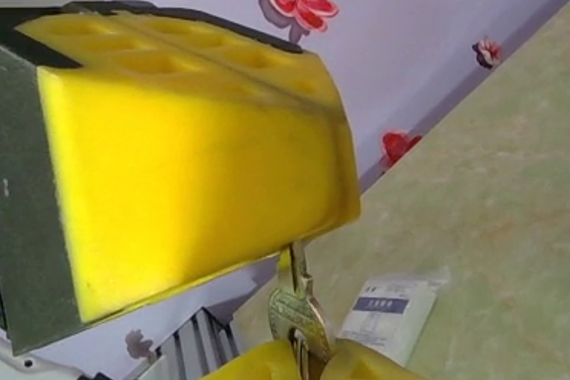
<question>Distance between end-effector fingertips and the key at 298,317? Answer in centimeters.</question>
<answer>1.2cm from the fingertips.</answer>
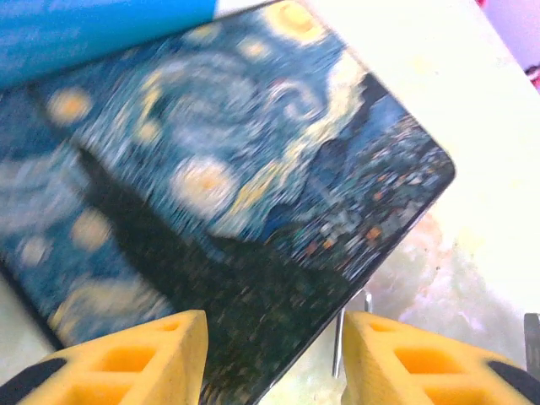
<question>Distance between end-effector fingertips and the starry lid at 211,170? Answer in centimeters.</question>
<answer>9.2cm from the fingertips.</answer>
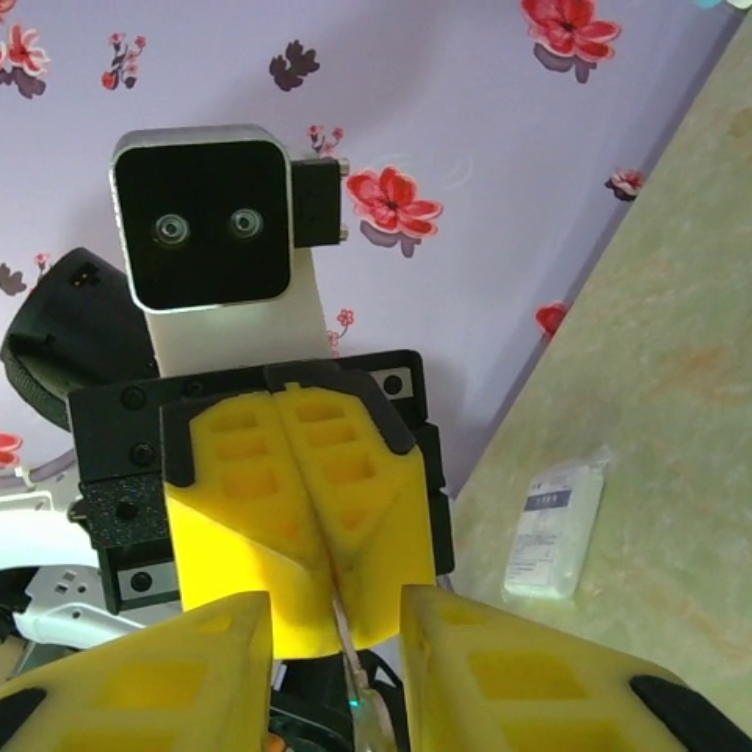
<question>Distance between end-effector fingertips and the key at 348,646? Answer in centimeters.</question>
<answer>0.5cm from the fingertips.</answer>
